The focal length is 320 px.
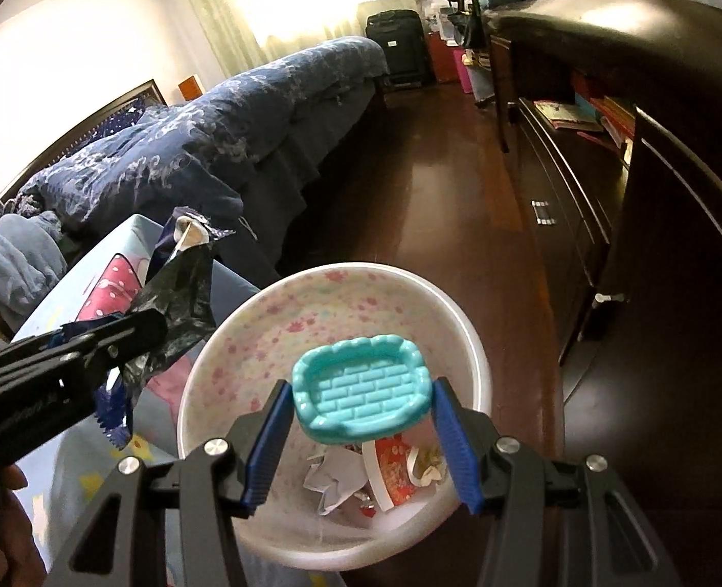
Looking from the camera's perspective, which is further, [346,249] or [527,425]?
[346,249]

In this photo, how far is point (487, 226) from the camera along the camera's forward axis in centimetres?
88.9

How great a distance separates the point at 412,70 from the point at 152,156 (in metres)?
2.379

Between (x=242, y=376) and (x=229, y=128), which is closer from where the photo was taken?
(x=242, y=376)

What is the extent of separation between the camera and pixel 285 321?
282 millimetres

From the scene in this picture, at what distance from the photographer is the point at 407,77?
2123mm

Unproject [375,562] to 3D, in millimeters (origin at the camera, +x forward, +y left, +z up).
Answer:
(112, -7, -131)

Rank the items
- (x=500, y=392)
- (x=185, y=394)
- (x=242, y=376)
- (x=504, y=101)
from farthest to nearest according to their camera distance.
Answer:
(x=504, y=101)
(x=500, y=392)
(x=242, y=376)
(x=185, y=394)

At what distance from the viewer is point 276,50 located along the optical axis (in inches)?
92.60

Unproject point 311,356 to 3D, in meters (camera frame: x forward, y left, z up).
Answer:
(0.121, 0.019, -0.025)

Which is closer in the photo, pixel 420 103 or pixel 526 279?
pixel 526 279

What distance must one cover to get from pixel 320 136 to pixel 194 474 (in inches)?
45.47

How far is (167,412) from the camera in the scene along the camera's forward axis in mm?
224

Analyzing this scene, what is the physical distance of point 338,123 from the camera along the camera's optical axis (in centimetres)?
116.8

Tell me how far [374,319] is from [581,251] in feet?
1.031

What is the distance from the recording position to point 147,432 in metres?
0.182

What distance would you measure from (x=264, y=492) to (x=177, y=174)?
0.578 metres

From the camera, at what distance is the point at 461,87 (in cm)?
202.5

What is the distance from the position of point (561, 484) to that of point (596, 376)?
0.338 metres

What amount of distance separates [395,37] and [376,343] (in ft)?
8.886

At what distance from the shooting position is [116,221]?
58.1 centimetres

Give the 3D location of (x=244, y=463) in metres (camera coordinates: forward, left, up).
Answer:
(0.069, 0.030, -0.044)

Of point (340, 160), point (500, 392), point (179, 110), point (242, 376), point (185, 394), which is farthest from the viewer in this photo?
point (340, 160)
